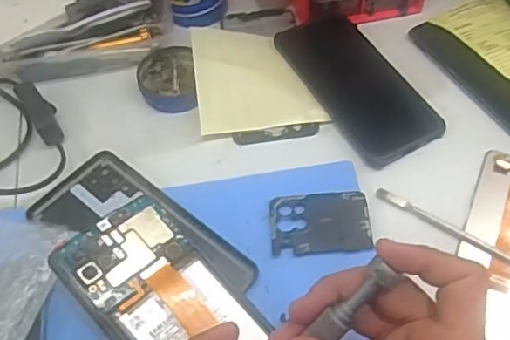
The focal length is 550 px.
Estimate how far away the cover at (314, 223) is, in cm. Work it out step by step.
Edge pixels: (270, 228), (370, 220)
True span across the view: about 7.2 cm
Apparent span = sqrt((370 - 270)^2 + (228 - 220)^2) = 100 px
Depth = focal length * true span / apparent span = 550 * 7.2 / 100 = 39.6 cm
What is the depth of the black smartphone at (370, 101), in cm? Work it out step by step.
Edge pixels: (311, 21), (414, 151)
True span across the view: about 14.6 cm
Apparent span = sqrt((414 - 311)^2 + (151 - 21)^2) = 166 px
Depth = focal length * true span / apparent span = 550 * 14.6 / 166 = 48.4 cm
